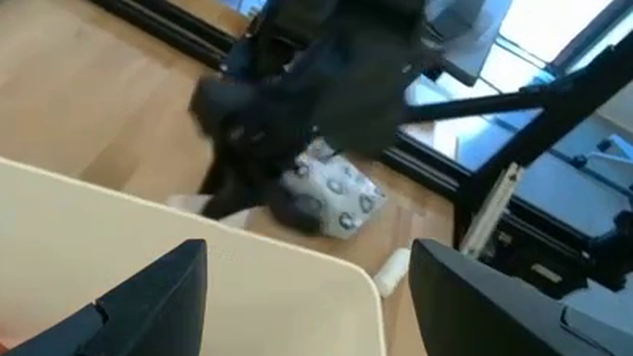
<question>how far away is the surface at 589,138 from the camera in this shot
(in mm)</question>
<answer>about 3208mm</answer>
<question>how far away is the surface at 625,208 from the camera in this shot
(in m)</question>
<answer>about 2.981m</answer>
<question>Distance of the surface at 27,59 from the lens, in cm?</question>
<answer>about 59.6cm</answer>
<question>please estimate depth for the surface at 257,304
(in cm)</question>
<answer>about 38.8cm</answer>
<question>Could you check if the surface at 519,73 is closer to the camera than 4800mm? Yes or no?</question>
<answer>yes</answer>
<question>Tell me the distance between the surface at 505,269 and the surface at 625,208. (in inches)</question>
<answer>about 98.5in</answer>
